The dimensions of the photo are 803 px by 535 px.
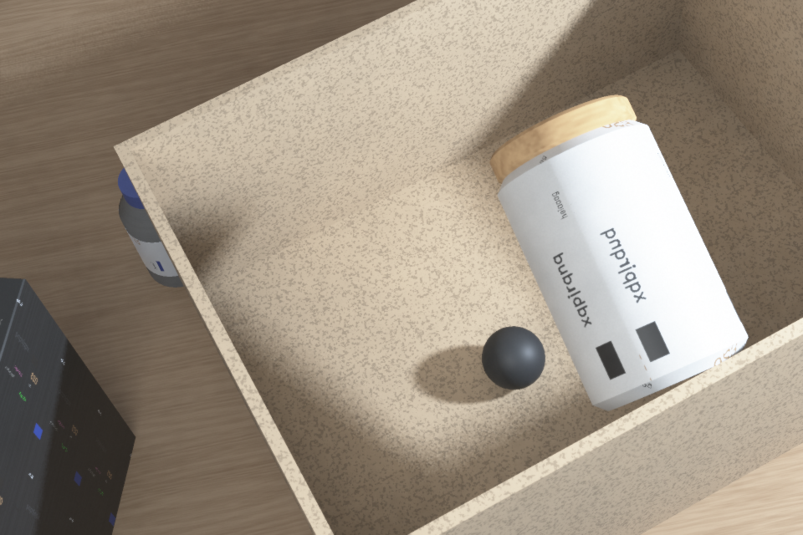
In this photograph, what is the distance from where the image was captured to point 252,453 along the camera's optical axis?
2.846 ft

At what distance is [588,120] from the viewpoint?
27.14 inches

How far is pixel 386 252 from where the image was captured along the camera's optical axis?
0.929 m

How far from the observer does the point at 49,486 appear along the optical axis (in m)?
0.752

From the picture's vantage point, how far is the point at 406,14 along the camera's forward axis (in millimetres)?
815

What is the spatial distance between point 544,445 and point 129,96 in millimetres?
421

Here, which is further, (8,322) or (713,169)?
(713,169)

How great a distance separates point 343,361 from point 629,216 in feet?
0.900

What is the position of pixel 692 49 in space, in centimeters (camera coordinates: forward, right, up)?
(96.8, 20.6, 15.4)

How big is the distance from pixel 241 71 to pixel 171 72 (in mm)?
54

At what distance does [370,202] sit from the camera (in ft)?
3.108

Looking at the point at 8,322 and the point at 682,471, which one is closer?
the point at 8,322

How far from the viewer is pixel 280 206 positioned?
90.0 cm

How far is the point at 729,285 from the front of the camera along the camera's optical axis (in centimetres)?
88.6

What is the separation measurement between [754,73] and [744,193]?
0.264 ft

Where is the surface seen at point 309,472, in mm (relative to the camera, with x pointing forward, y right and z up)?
(853, -57, -128)

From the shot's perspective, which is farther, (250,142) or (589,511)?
(250,142)

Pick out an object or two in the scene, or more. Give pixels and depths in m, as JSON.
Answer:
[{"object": "jar", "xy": [615, 252], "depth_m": 0.676}]
